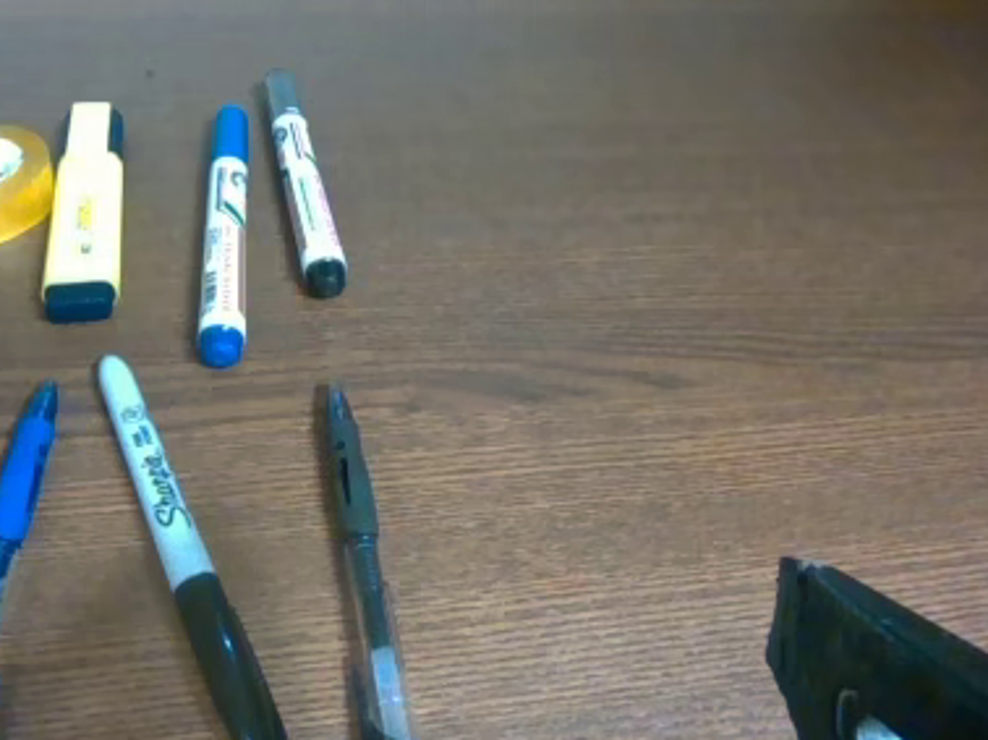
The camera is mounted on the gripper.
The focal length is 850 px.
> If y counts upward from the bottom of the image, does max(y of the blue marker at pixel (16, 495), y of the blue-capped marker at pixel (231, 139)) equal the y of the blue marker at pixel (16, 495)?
No
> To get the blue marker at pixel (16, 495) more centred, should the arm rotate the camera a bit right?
No
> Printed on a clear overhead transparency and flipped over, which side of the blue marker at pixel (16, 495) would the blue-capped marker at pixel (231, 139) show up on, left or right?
Left
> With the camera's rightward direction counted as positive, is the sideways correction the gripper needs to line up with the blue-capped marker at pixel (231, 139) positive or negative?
Negative
